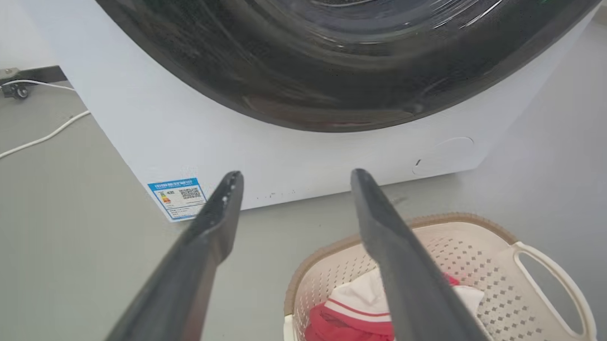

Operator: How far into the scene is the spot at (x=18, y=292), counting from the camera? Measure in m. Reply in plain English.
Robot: It's roughly 0.46 metres from the lens.
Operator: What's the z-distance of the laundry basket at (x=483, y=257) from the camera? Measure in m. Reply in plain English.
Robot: Around 0.38 metres.
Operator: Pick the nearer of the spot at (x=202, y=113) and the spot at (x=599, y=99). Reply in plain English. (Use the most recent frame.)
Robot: That would be the spot at (x=202, y=113).
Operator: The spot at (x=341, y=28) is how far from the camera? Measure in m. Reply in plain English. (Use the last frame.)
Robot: It's 0.29 metres away.
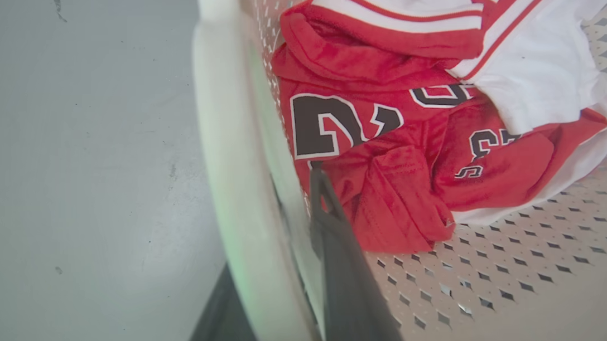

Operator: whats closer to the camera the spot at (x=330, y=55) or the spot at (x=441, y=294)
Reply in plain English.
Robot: Should be the spot at (x=441, y=294).
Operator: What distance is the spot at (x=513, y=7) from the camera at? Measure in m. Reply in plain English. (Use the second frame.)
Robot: Depth: 0.18 metres.
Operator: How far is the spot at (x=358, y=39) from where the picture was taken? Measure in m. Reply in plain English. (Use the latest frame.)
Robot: Depth: 0.19 metres.
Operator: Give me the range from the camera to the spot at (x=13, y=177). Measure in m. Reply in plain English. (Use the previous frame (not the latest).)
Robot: About 0.62 metres.
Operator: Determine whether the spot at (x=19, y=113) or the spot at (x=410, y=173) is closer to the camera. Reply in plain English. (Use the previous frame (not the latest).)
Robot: Looks like the spot at (x=410, y=173).
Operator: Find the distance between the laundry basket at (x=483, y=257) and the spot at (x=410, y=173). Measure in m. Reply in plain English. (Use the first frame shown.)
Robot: Straight line: 0.21 metres.
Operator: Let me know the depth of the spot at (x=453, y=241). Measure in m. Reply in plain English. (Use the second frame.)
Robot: 0.20 metres from the camera.
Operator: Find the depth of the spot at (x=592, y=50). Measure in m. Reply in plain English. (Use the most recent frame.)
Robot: 0.21 metres.
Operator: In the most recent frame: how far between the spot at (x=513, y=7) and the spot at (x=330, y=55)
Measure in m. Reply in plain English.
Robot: Best guess: 0.13 metres.
